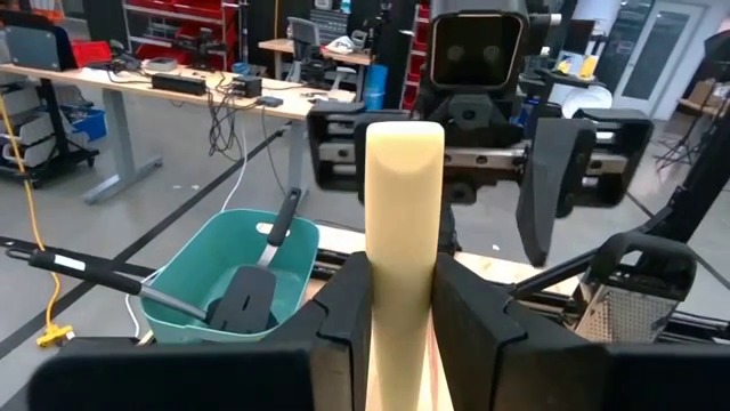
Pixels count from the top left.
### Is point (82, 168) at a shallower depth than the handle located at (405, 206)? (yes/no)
No

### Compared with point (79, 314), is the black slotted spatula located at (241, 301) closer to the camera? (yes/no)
Yes

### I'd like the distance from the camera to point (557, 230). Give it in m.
2.818 m

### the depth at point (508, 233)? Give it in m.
2.729 m

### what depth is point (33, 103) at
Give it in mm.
2235 mm

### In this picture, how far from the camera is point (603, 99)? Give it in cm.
330.1 cm

